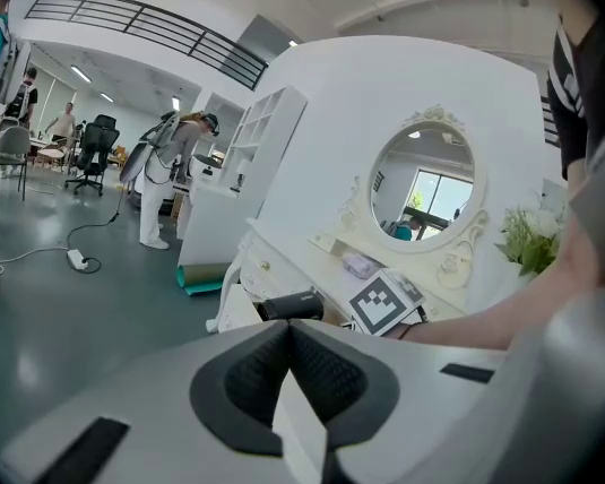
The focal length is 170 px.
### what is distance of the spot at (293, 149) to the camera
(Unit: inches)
53.7

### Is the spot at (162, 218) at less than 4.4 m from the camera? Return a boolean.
True

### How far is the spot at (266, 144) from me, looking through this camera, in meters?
1.322

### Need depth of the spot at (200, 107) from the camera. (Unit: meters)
2.341

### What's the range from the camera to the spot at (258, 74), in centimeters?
267.9

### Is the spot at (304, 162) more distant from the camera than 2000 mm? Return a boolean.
False

